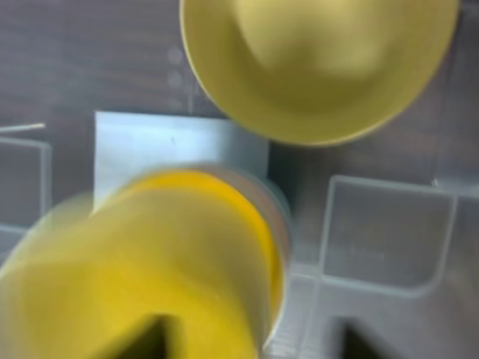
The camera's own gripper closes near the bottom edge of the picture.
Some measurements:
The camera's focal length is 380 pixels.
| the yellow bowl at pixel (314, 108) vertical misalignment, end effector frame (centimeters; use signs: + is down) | -3.4 |
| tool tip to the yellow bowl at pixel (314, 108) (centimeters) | 14.8 |
